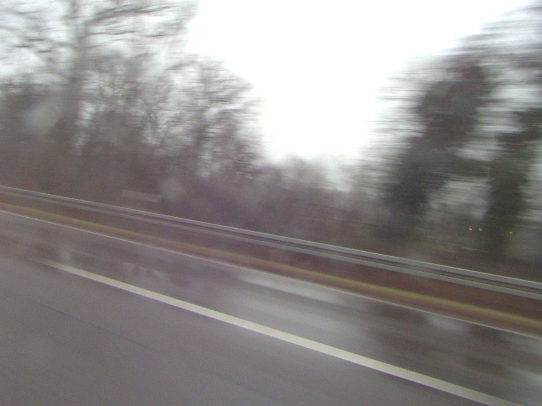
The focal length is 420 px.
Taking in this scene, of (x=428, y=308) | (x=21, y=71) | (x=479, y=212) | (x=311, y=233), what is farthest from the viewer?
(x=21, y=71)

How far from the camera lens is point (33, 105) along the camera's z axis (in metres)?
28.7

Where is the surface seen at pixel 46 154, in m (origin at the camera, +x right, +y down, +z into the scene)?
(-17.61, -3.69, 31.23)

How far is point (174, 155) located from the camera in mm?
41220

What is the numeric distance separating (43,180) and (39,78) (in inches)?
319

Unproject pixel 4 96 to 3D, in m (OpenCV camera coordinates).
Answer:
(-18.00, -6.94, 26.57)

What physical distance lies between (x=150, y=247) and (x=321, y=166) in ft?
155

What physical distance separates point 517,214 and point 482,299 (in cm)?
791

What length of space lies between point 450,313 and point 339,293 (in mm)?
2030

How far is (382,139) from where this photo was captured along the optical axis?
31.2 m

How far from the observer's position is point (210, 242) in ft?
55.9

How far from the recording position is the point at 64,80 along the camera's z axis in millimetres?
32388

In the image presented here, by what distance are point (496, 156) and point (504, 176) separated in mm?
4963

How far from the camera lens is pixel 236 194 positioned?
36.9 meters

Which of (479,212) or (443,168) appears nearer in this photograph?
(479,212)

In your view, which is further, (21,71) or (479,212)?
(21,71)

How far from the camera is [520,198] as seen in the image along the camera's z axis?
1881 centimetres

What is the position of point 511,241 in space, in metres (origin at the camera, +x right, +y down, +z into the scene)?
(10.00, 1.56, 18.88)

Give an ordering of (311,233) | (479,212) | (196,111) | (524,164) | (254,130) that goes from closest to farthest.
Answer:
1. (311,233)
2. (524,164)
3. (479,212)
4. (254,130)
5. (196,111)

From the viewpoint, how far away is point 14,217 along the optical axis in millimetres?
13223

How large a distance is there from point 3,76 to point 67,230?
20.4 metres

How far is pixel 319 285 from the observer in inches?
363

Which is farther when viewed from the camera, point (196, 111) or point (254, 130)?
point (196, 111)
